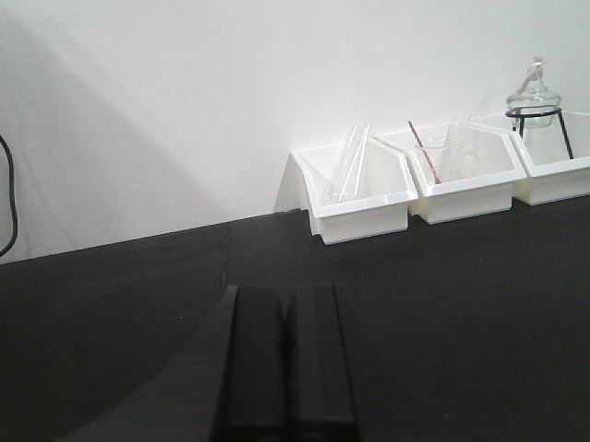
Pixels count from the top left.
Tell me by how much the point at x=289, y=260 is farther from the camera than the point at x=249, y=385. -> 57 cm.
Tell me by how much the point at x=129, y=178 is farther from the camera than the point at x=581, y=215. -> 19 cm.
Tell me by how much the point at x=580, y=31 is farther from the camera than the point at x=394, y=195. -> 21 cm.
What's the camera's distance to the point at x=186, y=210? -> 85 cm.
Find the real distance, not the image one, between the point at x=249, y=385 and the point at x=580, y=31. -> 102 cm.
